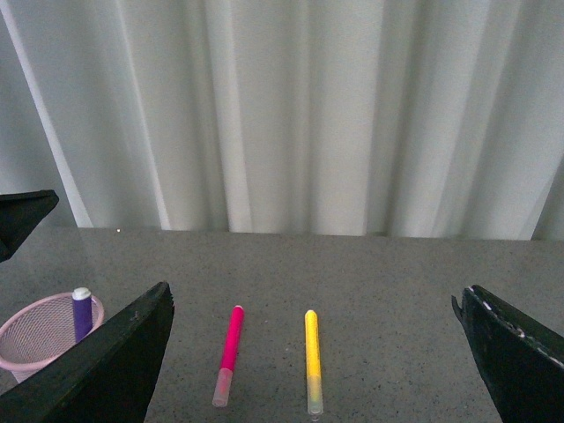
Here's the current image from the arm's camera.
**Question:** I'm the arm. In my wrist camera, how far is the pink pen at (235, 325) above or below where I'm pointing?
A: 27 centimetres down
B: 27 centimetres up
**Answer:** A

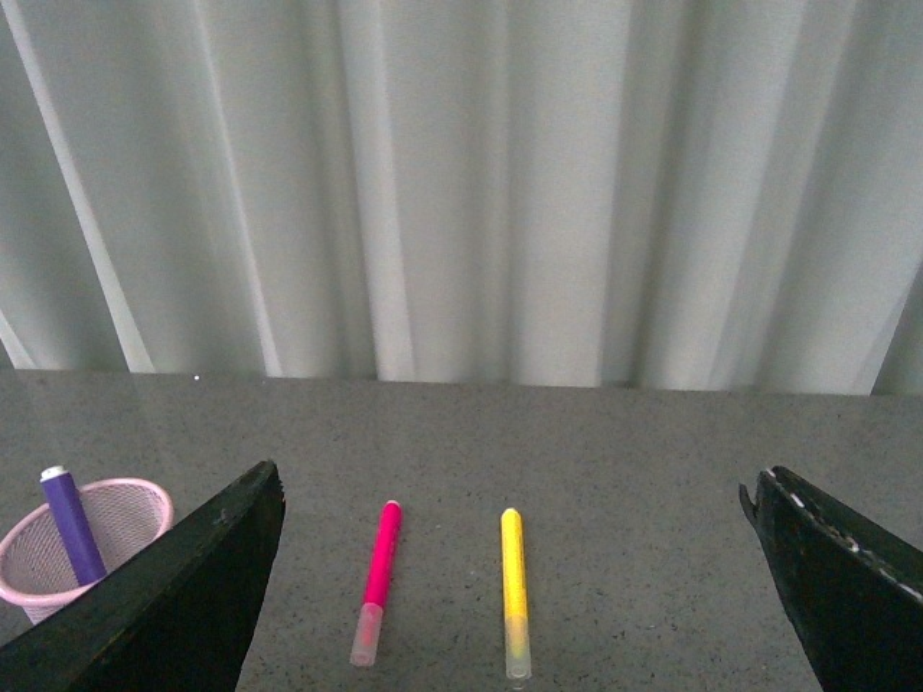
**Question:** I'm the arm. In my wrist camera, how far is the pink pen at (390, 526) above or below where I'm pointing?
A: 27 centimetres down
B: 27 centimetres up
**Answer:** A

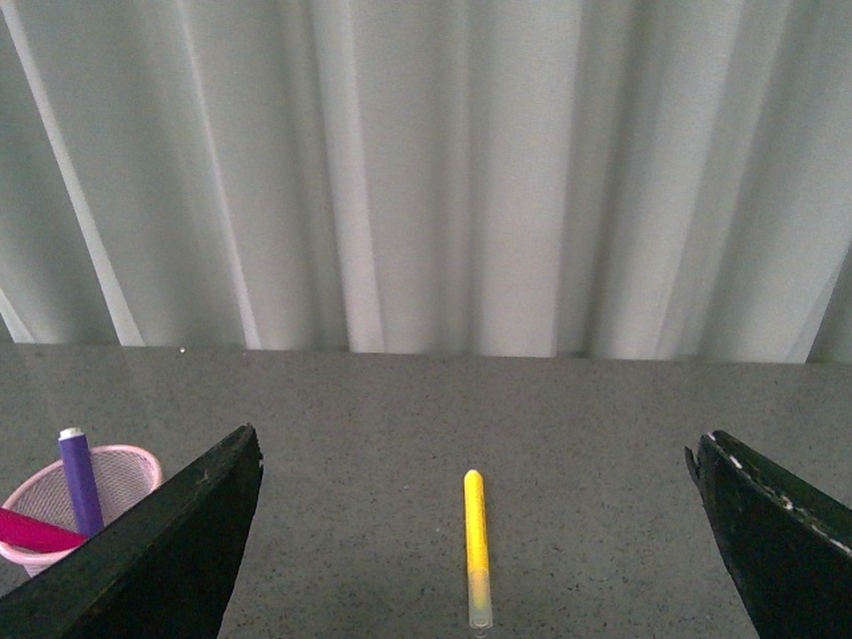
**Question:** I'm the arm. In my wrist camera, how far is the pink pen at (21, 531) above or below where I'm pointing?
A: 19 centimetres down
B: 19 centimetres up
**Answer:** A

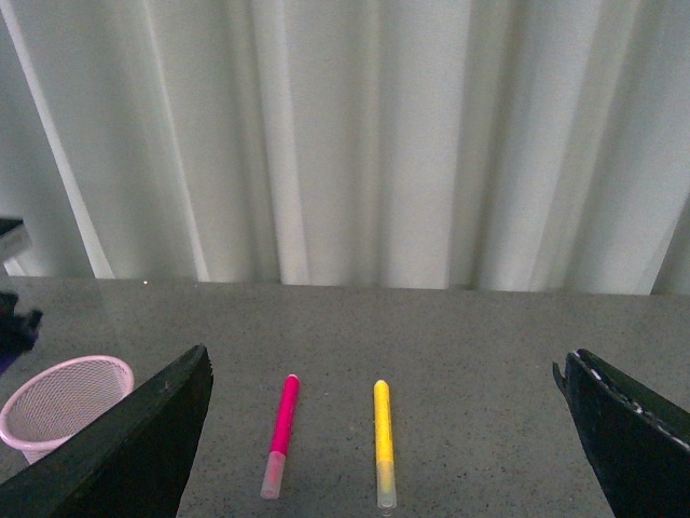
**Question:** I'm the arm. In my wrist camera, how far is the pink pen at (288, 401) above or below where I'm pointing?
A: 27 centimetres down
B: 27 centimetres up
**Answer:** A

